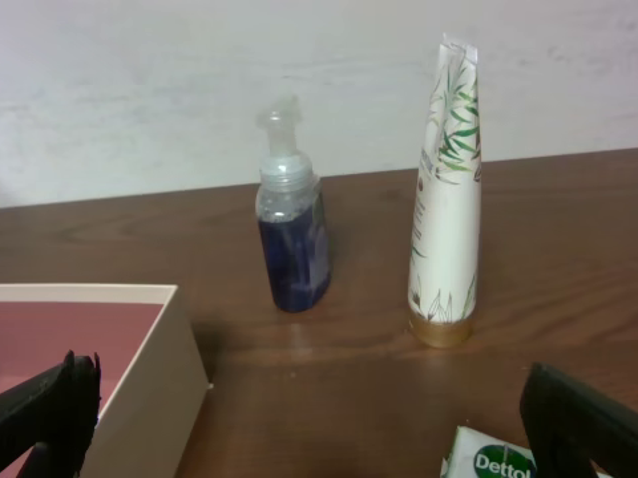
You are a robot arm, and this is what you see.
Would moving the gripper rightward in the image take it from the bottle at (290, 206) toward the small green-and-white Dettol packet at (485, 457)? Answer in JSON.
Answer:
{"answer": "yes"}
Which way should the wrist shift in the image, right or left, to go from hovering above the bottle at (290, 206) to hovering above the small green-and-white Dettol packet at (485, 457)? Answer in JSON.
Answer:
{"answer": "right"}
